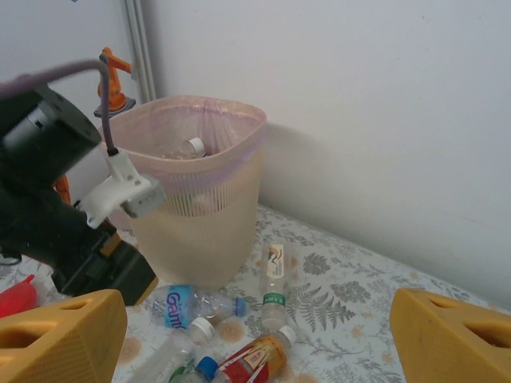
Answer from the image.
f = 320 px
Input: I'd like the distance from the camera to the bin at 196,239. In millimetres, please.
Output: 506
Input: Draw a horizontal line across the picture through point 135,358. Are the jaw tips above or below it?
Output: above
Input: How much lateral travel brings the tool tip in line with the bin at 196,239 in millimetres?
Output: 98 to the left
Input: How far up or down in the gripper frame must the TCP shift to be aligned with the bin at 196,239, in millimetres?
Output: 222 down
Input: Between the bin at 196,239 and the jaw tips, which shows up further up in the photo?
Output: the bin at 196,239
